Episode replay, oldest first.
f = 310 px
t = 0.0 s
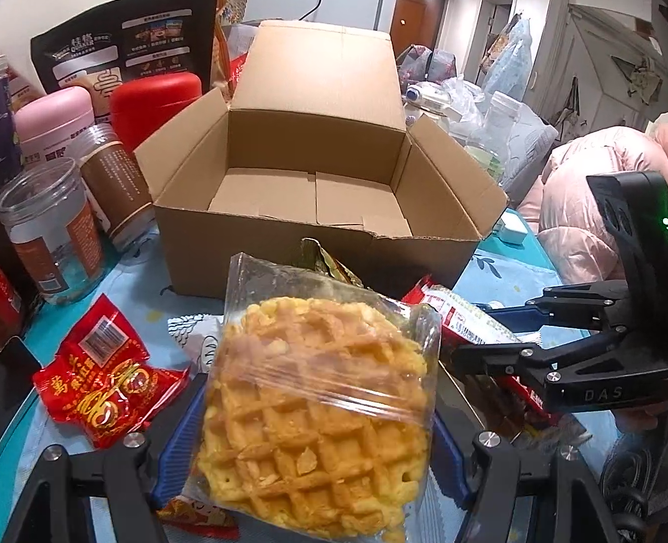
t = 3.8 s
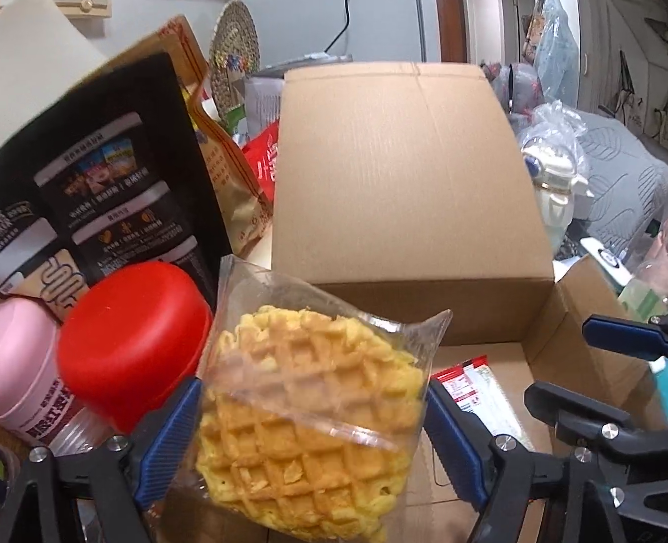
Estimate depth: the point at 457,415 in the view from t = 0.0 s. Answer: Somewhere near 3.4in.
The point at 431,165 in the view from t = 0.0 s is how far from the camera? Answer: 12.1in, roughly.
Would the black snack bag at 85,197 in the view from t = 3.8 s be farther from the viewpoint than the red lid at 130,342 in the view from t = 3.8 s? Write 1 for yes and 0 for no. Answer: 1
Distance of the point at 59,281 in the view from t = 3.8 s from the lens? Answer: 6.2in.
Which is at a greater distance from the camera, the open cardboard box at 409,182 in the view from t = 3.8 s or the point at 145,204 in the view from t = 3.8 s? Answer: That's the open cardboard box at 409,182 in the view from t = 3.8 s.
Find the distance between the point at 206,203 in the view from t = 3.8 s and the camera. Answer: The depth is 8.1in.
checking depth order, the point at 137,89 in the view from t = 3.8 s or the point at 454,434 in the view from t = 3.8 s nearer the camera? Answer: The point at 454,434 in the view from t = 3.8 s.
